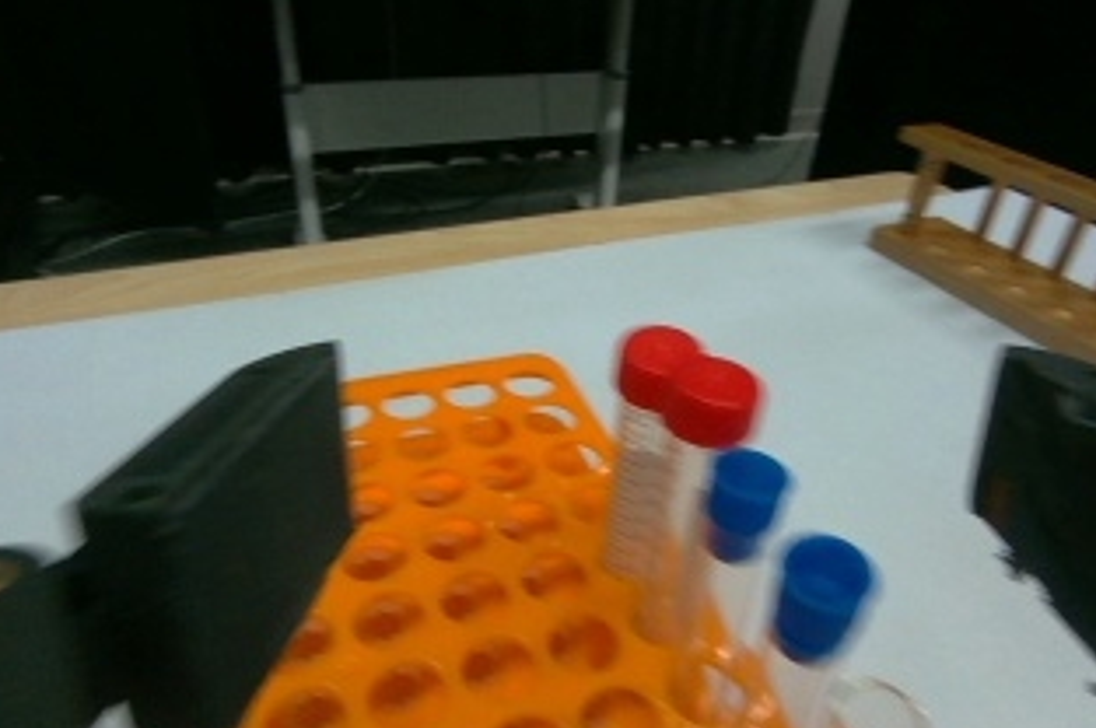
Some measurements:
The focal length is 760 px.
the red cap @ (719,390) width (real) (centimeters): 1.6
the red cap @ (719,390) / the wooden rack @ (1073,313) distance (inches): 15.3
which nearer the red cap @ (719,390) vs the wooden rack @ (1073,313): red cap
